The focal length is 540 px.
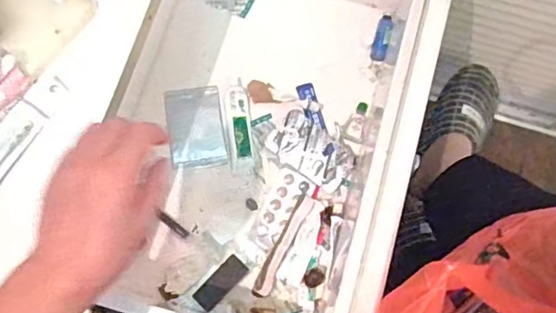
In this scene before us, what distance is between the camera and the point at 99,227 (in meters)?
0.369

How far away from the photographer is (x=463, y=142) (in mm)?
845

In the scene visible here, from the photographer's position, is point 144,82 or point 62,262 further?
point 144,82

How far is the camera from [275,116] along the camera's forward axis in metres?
0.654

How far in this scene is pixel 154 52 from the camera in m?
0.674

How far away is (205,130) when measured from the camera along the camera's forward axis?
0.654 m

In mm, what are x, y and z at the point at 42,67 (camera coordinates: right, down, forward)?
(-210, -80, 481)

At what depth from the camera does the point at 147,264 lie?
611 millimetres

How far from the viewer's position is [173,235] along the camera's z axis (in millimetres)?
621

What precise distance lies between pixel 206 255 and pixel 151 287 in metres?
0.069

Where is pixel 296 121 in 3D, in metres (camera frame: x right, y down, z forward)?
(0.023, -0.043, 0.650)

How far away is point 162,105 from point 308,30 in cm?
20.9

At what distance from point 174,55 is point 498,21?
1.700 ft

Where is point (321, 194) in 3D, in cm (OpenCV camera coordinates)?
(5.1, 4.4, 62.6)

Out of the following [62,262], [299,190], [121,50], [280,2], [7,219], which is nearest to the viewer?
[62,262]

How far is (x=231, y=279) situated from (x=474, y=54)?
0.644 m

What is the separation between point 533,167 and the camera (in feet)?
3.554

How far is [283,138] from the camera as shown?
2.107 feet

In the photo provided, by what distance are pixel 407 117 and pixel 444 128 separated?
353 mm

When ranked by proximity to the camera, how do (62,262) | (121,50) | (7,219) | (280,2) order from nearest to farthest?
1. (62,262)
2. (7,219)
3. (121,50)
4. (280,2)

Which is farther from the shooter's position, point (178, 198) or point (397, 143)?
point (178, 198)

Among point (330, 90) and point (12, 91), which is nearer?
point (12, 91)

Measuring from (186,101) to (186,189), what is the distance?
0.110m
